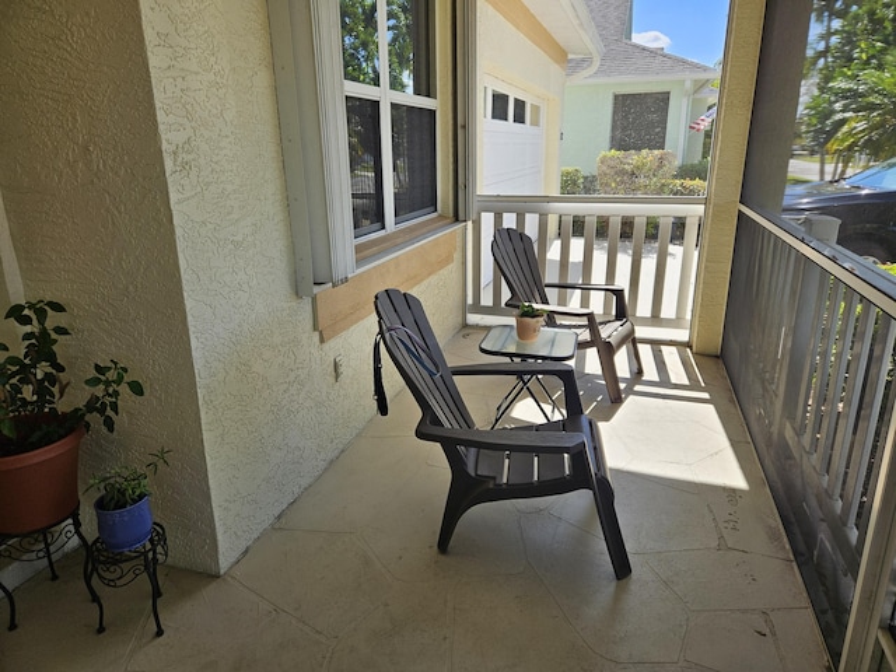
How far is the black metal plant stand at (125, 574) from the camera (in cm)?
175.0
